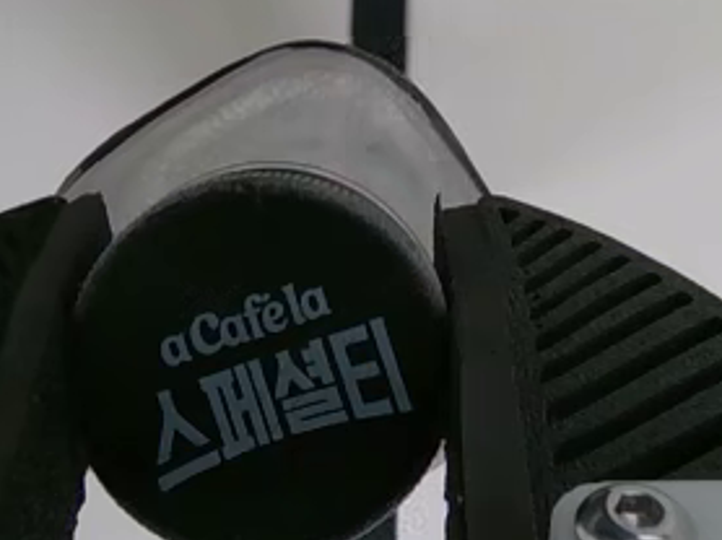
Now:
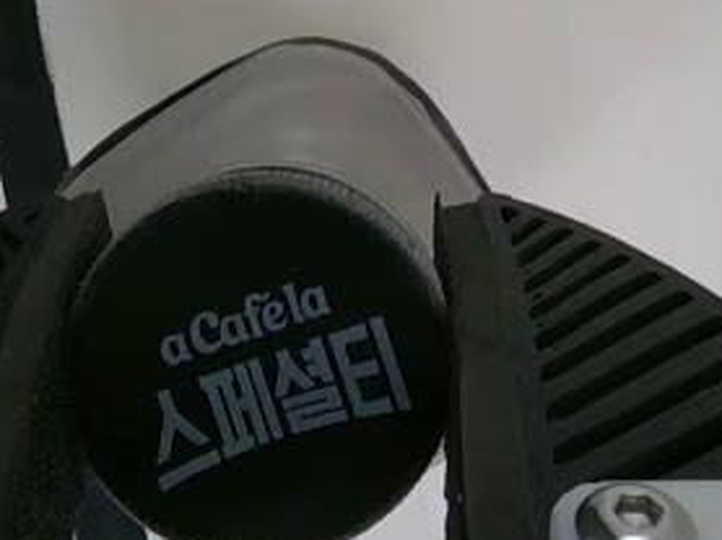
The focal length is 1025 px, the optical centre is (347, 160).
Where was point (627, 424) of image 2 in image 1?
on the gripper
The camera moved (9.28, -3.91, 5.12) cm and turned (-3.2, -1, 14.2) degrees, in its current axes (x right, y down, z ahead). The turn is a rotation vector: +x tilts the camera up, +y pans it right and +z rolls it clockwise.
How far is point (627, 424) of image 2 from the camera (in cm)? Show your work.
Same point in image 1: it moves with the camera, so can't triangulate
Depth by eye ≈ 8.1 cm
